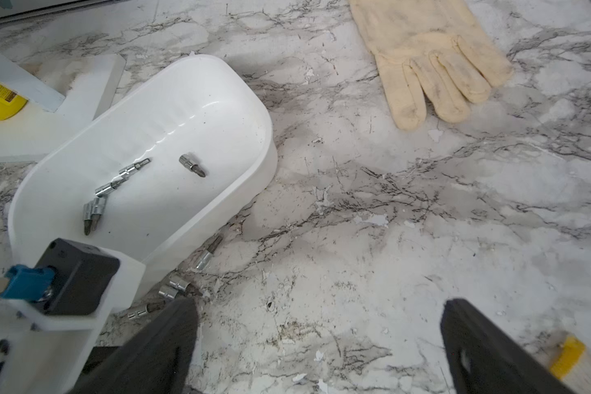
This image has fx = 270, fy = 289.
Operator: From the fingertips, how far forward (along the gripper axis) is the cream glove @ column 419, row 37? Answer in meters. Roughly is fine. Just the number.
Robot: 0.29
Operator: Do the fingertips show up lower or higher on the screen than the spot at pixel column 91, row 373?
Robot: higher
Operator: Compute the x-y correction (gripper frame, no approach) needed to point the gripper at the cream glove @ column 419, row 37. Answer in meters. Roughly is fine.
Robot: right by 0.12 / up by 0.07
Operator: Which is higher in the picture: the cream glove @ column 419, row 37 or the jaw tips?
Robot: the cream glove @ column 419, row 37
